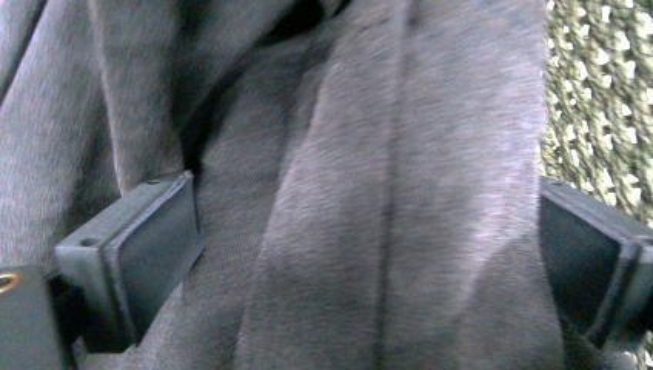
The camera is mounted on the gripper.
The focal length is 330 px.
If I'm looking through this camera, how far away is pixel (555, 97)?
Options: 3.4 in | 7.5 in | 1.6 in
7.5 in

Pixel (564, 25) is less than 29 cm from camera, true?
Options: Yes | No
Yes

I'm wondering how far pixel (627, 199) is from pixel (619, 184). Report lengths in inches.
0.3 in

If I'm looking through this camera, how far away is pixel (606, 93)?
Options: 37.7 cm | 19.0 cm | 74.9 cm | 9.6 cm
19.0 cm

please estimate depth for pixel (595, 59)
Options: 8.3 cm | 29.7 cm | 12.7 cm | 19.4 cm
19.4 cm

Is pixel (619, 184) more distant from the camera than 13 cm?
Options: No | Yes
Yes

